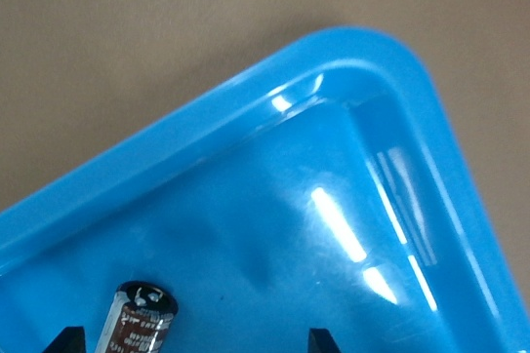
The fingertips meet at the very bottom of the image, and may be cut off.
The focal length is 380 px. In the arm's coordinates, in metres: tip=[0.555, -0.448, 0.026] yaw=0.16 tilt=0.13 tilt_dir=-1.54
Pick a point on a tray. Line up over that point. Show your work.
Tray: at (303, 199)
Where the gripper would land: (201, 315)
Offset right in the picture ≈ 0.049 m
Offset up in the picture ≈ 0.060 m
Picture right, in the arm's axes = (cos(yaw), sin(yaw)) = (cos(0.16), sin(0.16)) = (0.987, 0.159)
Picture up, in the arm's axes = (-sin(yaw), cos(yaw)) = (-0.159, 0.987)
Move = offset right × picture right + offset up × picture up = 0.049 × (0.987, 0.159) + 0.060 × (-0.159, 0.987) = (0.039, 0.067) m
Target = tip + move = (0.555, -0.448) + (0.039, 0.067) = (0.594, -0.381) m
Distance to move = √(0.039² + 0.067²) = 0.078 m
Already lined up (within 0.02 m)? 0.078 ≥ 0.02, so no
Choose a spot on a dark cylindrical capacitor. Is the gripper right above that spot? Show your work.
Dark cylindrical capacitor: at (142, 311)
Where the gripper would land: (201, 315)
Offset right in the picture ≈ -0.024 m
Offset up in the picture ≈ 0.015 m
Picture right, in the arm's axes = (cos(yaw), sin(yaw)) = (cos(0.16), sin(0.16)) = (0.987, 0.159)
Picture up, in the arm's axes = (-sin(yaw), cos(yaw)) = (-0.159, 0.987)
Move = offset right × picture right + offset up × picture up = -0.024 × (0.987, 0.159) + 0.015 × (-0.159, 0.987) = (-0.026, 0.011) m
Target = tip + move = (0.555, -0.448) + (-0.026, 0.011) = (0.529, -0.437) m
Distance to move = √((-0.026)² + 0.011²) = 0.028 m
Lined up (within 0.02 m)? 0.028 ≥ 0.02, so no
